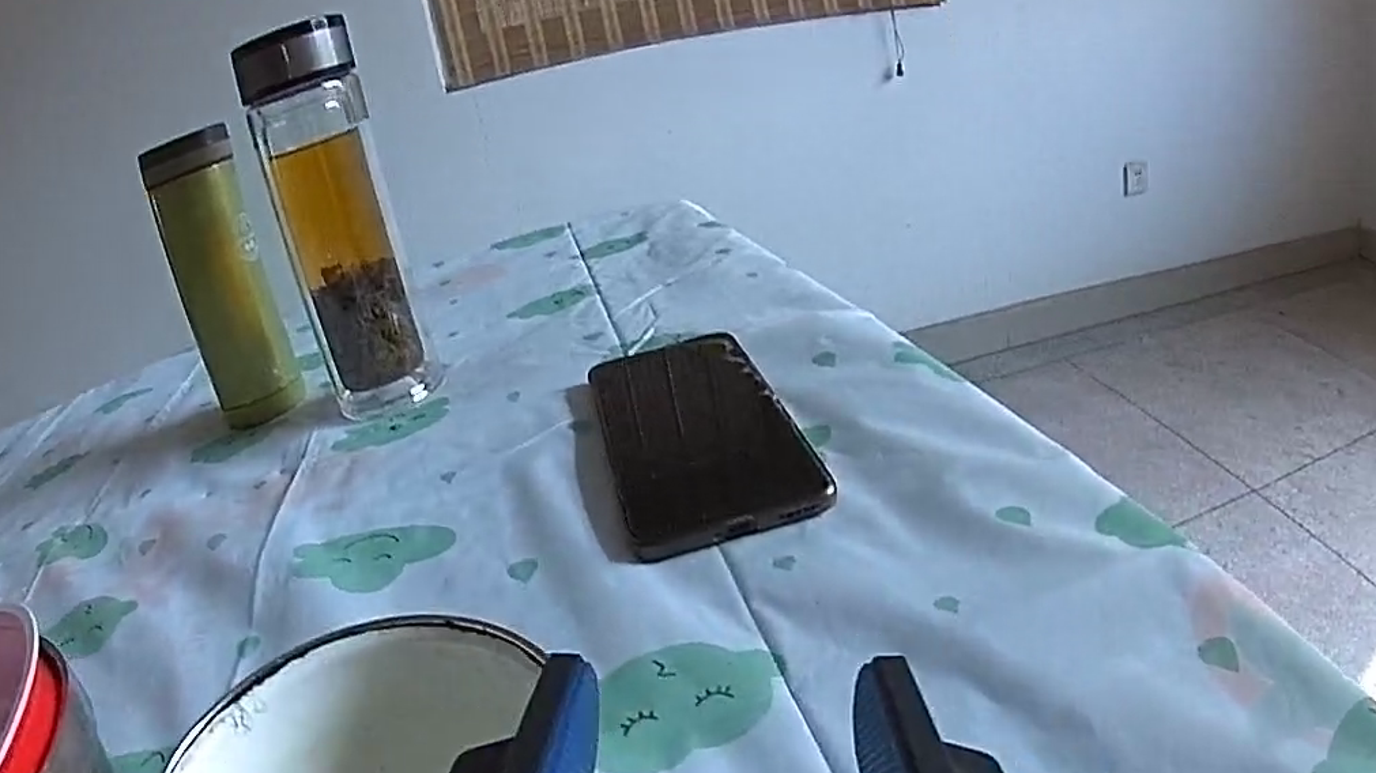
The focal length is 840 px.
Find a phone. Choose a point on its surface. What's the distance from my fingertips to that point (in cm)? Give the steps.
Where the fingertips would meet: pixel (726, 692), depth ≈ 12.9 cm
Phone: pixel (707, 449), depth ≈ 32.6 cm
Ahead = object depth - fingertip depth = 32.6 - 12.9 = 19.7 cm
Right of the fingertips ≈ -0.6 cm
Down from the fingertips ≈ -4.1 cm
Distance = √(ahead² + right² + down²) = √(19.7² + (-0.6)² + (-4.1)²) = 20.1 cm
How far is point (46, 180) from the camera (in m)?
1.34
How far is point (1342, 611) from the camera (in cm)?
114.7
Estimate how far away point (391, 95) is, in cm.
154.8
